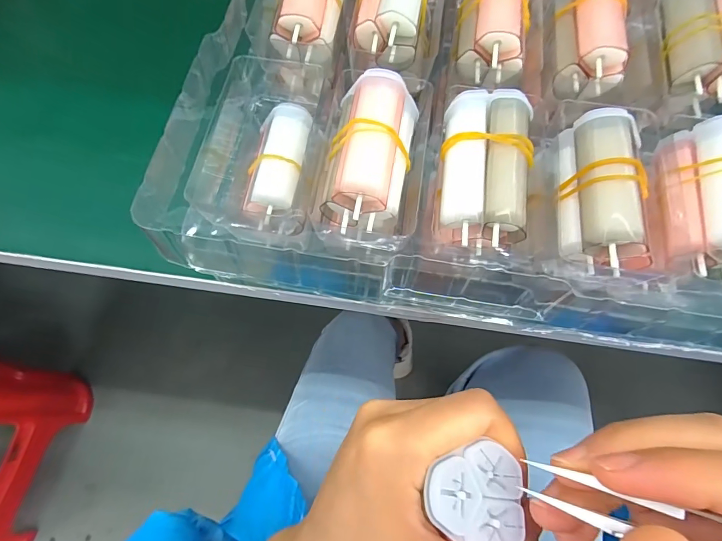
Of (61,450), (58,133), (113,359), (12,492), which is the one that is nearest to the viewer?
(58,133)

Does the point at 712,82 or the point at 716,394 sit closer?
the point at 712,82

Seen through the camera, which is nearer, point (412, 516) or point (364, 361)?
point (412, 516)

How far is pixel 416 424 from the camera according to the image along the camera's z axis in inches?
5.61

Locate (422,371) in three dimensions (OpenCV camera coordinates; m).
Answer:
(0.145, 0.237, 0.916)

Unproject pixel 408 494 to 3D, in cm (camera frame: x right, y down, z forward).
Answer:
(1.6, 7.7, 13.5)

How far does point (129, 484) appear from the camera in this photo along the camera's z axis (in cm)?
83.1

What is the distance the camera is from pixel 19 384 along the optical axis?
0.750 meters

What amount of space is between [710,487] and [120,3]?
0.667m

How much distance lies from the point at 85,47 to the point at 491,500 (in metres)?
0.604

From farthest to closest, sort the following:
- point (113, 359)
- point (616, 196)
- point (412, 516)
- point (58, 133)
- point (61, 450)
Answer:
1. point (113, 359)
2. point (61, 450)
3. point (58, 133)
4. point (616, 196)
5. point (412, 516)

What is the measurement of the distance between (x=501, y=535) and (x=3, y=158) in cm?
54.0

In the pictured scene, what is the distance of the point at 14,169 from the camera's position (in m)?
0.420

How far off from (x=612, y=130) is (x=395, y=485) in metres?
0.169

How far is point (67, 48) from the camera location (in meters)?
0.445

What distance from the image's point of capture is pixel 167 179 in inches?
7.22

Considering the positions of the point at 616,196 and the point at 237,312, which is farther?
the point at 237,312

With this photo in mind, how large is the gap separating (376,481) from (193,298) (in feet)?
2.999

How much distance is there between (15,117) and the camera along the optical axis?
16.06 inches

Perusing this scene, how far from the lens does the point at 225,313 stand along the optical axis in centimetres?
96.2

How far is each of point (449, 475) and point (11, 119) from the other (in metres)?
0.528

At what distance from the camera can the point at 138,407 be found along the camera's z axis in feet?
2.879

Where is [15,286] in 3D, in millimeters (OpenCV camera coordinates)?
(-790, 35, 890)
